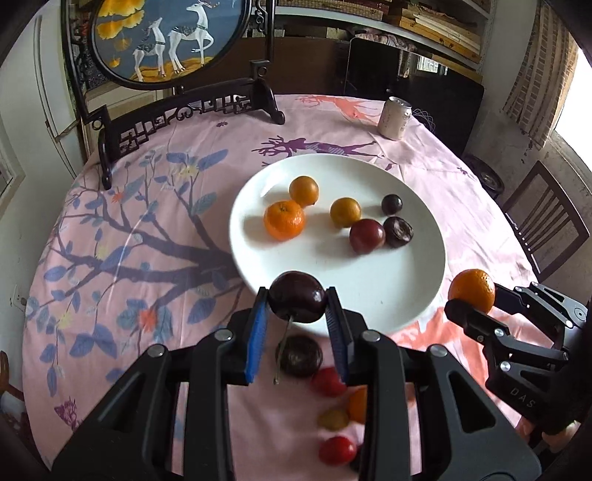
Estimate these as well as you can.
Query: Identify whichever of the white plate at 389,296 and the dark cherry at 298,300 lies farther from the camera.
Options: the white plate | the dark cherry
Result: the white plate
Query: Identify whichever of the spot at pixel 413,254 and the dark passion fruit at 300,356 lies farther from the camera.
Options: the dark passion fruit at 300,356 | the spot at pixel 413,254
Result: the spot at pixel 413,254
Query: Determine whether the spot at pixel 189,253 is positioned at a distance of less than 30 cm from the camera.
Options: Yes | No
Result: Yes
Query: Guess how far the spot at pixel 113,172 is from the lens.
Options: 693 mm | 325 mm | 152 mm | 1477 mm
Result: 325 mm
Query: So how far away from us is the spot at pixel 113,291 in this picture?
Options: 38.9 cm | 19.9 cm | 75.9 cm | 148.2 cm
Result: 19.9 cm
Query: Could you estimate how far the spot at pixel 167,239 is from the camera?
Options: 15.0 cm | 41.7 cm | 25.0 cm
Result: 25.0 cm
